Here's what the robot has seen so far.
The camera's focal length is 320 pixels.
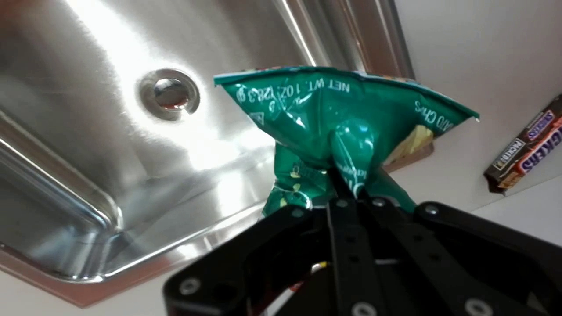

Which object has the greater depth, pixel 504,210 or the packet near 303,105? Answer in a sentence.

Of pixel 504,210 and the packet near 303,105, the one farther from the camera is pixel 504,210.

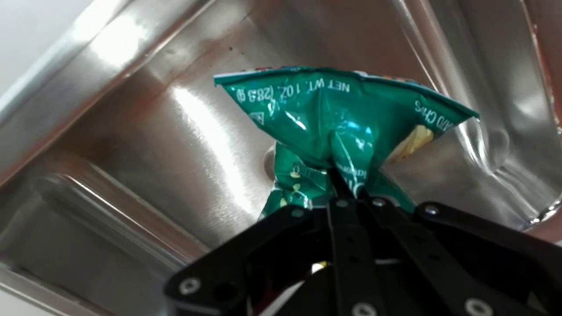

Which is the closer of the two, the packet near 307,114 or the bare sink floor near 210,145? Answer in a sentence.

Measured from the camera, the closer of the packet near 307,114 and the bare sink floor near 210,145 is the packet.

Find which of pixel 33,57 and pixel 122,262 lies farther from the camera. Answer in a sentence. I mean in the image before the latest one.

Between pixel 122,262 and pixel 33,57, the one that lies farther from the camera is pixel 122,262.

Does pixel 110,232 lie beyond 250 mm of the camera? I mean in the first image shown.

yes

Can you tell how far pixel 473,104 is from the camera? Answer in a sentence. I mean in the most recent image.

Pixel 473,104 lies at roughly 295 mm from the camera.

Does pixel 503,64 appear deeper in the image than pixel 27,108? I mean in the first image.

no

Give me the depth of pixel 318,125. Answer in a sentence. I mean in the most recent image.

Pixel 318,125 is at a depth of 141 mm.

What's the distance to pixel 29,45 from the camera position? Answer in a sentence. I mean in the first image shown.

Pixel 29,45 has a depth from the camera of 325 mm.

